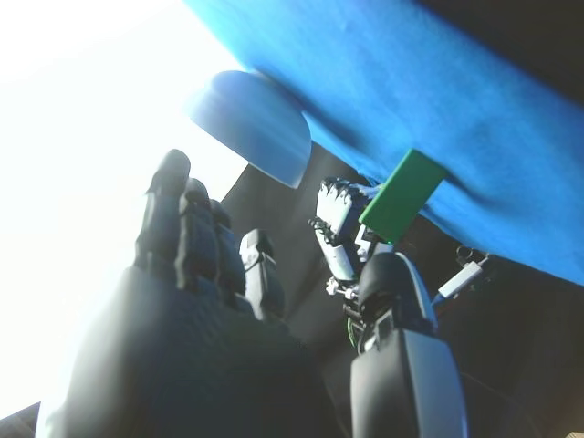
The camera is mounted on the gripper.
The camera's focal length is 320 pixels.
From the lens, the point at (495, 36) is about 5.5 cm away.
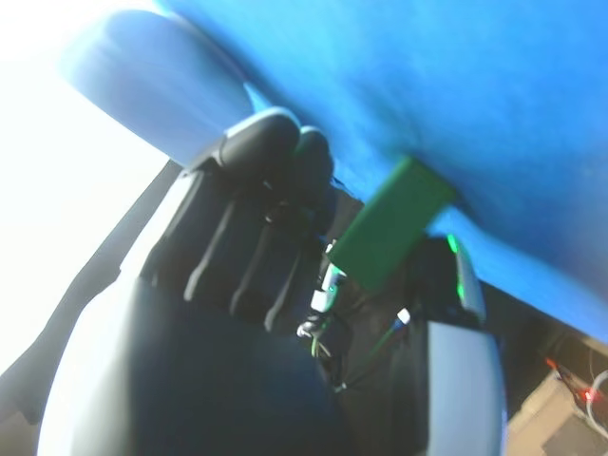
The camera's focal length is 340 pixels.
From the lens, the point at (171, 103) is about 15.7 cm away.
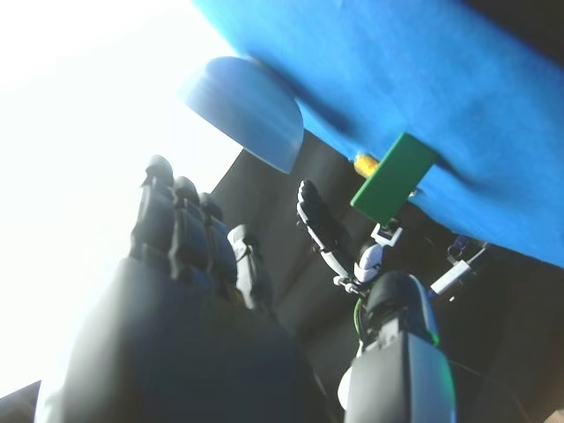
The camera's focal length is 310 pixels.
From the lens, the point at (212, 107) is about 21.1 cm away.
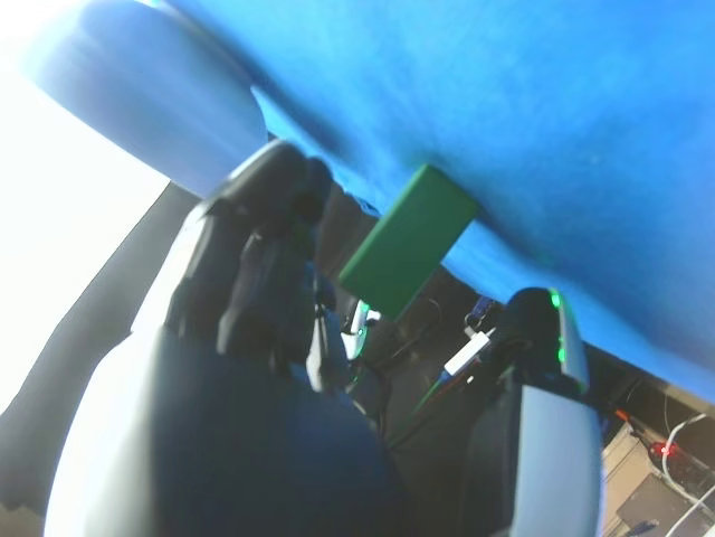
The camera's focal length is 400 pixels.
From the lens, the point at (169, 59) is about 14.9 cm away.
